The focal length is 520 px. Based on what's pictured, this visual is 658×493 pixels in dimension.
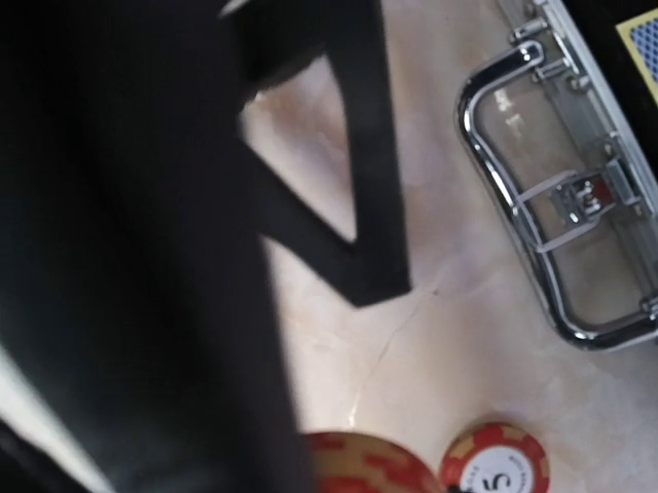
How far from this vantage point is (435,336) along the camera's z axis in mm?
176

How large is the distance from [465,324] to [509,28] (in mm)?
111

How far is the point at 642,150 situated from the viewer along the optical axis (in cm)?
14.6

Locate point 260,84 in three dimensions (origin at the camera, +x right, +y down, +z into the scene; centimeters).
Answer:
(-1.5, -3.9, 12.3)

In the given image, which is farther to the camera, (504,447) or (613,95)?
(504,447)

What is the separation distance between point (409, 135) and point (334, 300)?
63mm

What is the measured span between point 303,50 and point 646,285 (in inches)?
5.74

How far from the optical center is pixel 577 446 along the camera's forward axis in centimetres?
17.4

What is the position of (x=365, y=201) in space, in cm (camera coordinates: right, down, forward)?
(1.0, -1.1, 12.2)

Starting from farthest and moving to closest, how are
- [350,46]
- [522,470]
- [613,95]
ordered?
[522,470] → [613,95] → [350,46]

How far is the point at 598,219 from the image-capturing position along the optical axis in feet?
0.524

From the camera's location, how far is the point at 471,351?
0.176m

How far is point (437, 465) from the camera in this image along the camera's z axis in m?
0.174

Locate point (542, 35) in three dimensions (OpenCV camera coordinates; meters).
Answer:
(0.069, -0.067, 0.153)

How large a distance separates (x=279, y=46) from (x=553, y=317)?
0.123 m

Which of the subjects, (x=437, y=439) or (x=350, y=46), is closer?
(x=350, y=46)

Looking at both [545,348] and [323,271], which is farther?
[545,348]

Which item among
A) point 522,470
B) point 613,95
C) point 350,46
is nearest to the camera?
point 350,46

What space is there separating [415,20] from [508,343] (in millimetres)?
121

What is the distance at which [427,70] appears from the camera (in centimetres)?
18.1

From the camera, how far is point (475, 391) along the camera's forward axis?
0.175 m

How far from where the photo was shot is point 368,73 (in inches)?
4.54

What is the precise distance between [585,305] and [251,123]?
136 millimetres
